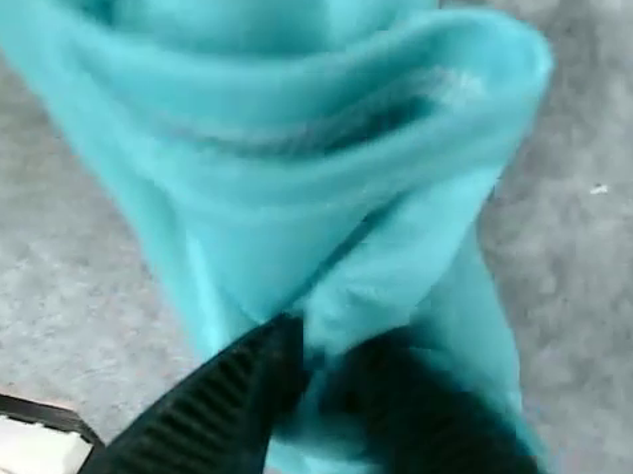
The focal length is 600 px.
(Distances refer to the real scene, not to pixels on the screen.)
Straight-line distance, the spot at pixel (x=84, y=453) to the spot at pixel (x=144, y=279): 10.5 cm.
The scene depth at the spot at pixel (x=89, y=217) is 16.1 cm.
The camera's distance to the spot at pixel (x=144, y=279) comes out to 17.2 cm.
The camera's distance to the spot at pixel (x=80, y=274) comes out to 17.7 cm.
